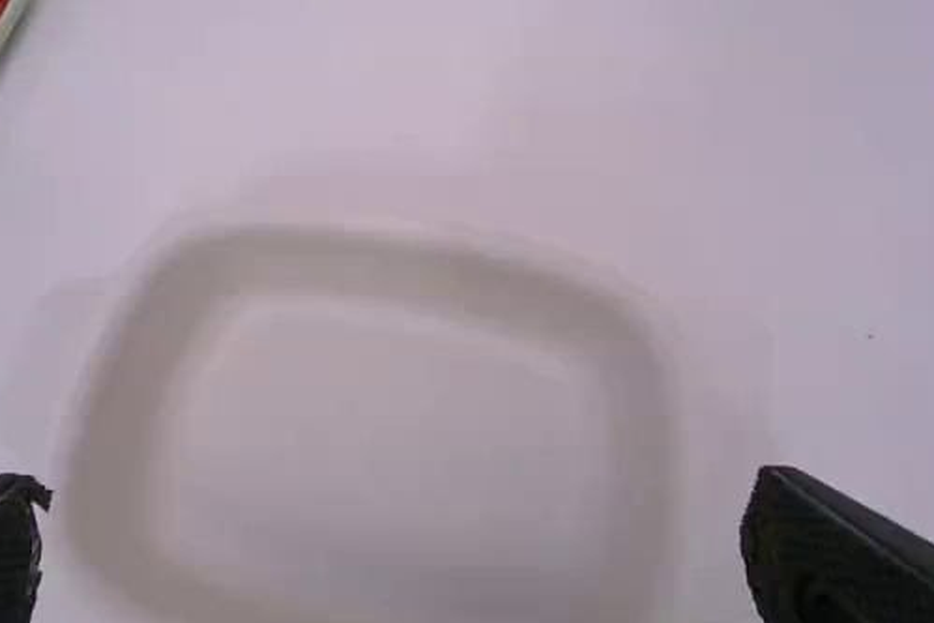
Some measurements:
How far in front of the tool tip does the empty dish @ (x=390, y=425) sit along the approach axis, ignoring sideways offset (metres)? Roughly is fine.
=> The empty dish @ (x=390, y=425) is 0.14 m ahead.
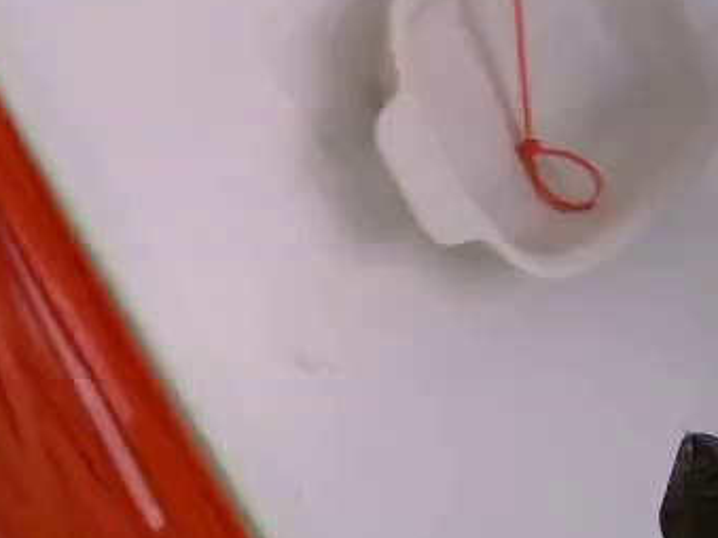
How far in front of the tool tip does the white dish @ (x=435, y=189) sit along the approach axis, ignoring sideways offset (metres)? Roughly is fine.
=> The white dish @ (x=435, y=189) is 0.20 m ahead.
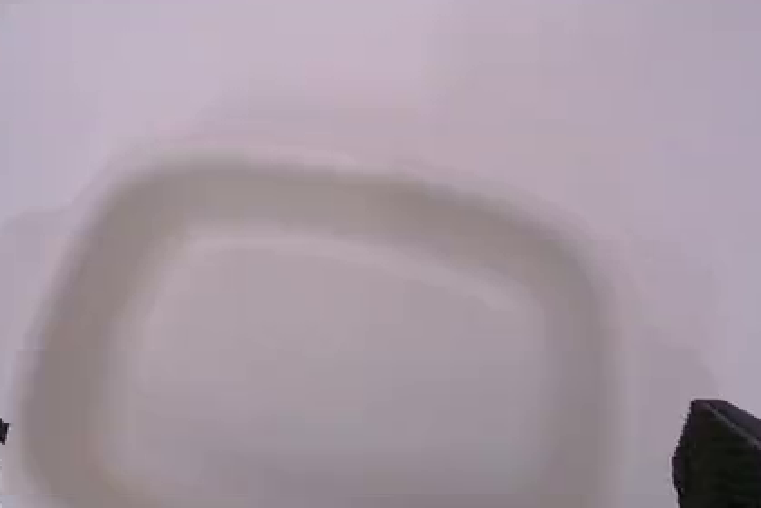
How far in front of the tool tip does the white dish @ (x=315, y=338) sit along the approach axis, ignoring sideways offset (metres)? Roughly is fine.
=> The white dish @ (x=315, y=338) is 0.14 m ahead.
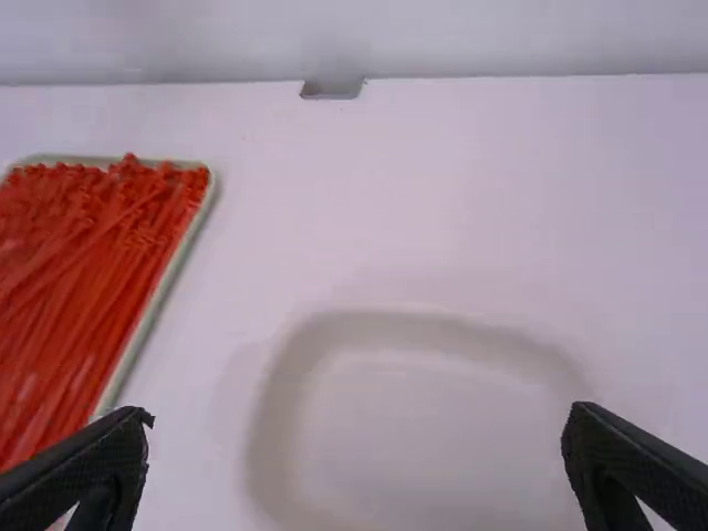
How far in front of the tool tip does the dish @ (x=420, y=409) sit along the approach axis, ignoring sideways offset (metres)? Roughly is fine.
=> The dish @ (x=420, y=409) is 0.13 m ahead.
